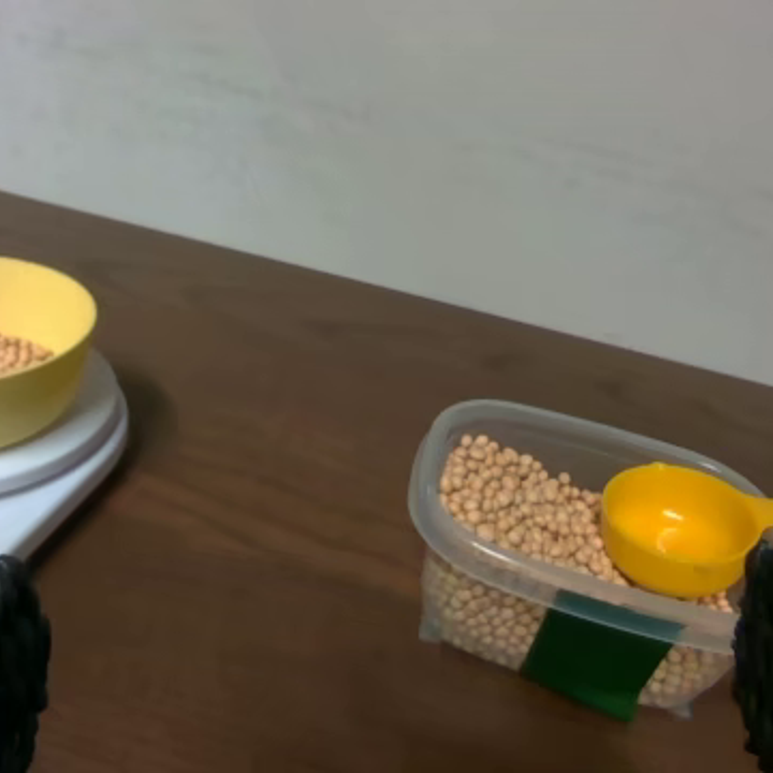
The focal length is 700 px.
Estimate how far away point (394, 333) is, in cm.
55.1
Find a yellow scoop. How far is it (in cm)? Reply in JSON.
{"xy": [688, 524], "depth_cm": 31.1}
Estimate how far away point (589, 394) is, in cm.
51.4
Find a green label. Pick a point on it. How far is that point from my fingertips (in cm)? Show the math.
Where the fingertips would meet: at (376, 638), depth ≈ 9.5 cm
Green label: at (591, 658), depth ≈ 26.9 cm
Forward = object depth - fingertip depth = 26.9 - 9.5 = 17.4 cm
Right of the fingertips ≈ 8.3 cm
Down from the fingertips ≈ 7.2 cm
Straight-line distance = √(forward² + right² + down²) = √(17.4² + 8.3² + 7.2²) = 20.6 cm
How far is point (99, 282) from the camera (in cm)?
55.4
